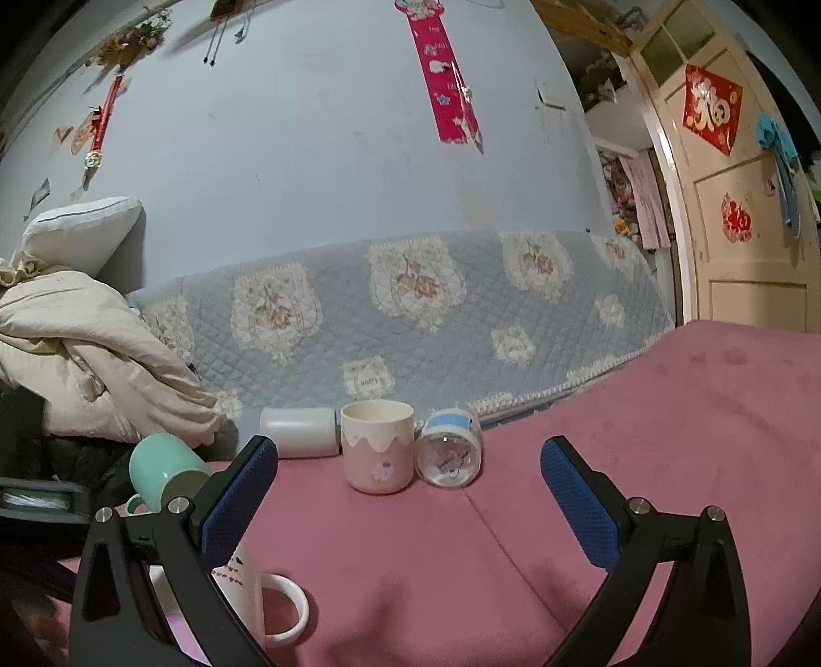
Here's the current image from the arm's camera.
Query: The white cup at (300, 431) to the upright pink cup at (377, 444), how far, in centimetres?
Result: 15.1 centimetres
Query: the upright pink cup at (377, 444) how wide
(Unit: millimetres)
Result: 76 millimetres
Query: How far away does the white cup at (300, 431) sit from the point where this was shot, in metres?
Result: 0.399 metres
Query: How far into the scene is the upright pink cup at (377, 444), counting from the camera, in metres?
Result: 0.304 metres
